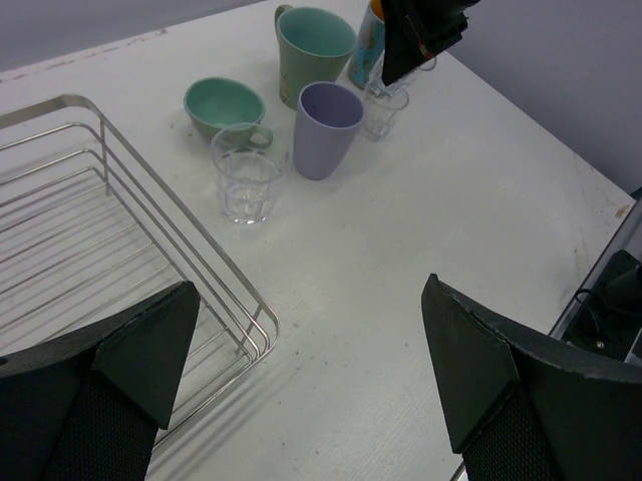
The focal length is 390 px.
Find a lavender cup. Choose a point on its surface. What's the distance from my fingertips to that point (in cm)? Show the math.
Where the fingertips would meet: pixel (305, 308), depth: about 14.8 cm
Lavender cup: pixel (328, 110), depth: about 48.3 cm
Ahead = object depth - fingertip depth = 48.3 - 14.8 = 33.5 cm
Right of the fingertips: about 1.0 cm
Down from the fingertips: about -18.9 cm
Total distance = sqrt(ahead^2 + right^2 + down^2) = sqrt(33.5^2 + 1.0^2 + (-18.9)^2) = 38.5 cm
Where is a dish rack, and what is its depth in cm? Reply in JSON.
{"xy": [96, 232], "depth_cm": 41.4}
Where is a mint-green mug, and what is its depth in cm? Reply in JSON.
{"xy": [317, 40], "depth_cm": 55.0}
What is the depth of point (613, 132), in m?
0.674
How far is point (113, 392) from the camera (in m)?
0.091
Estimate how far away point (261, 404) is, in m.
0.368
